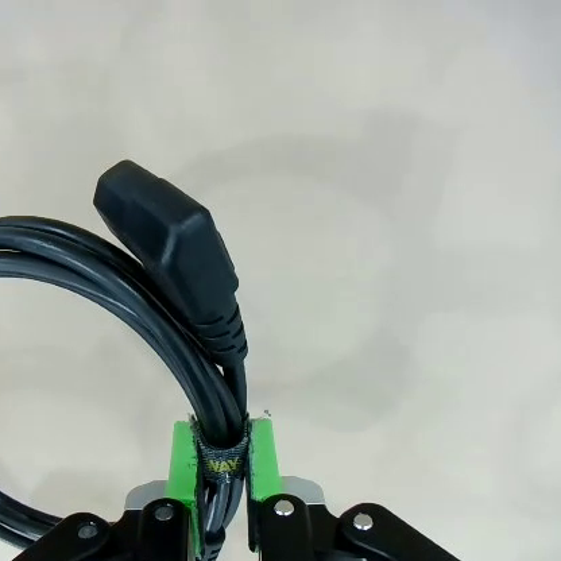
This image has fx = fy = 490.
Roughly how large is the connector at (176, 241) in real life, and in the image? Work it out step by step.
True size ~ 5.1 cm
Opposite edges: (116, 165), (243, 327)
Size in pixels = sqrt((243 - 116)**2 + (327 - 165)**2) = 206 px
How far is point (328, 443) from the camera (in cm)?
27.9
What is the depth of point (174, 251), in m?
0.100
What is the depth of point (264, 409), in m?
0.274
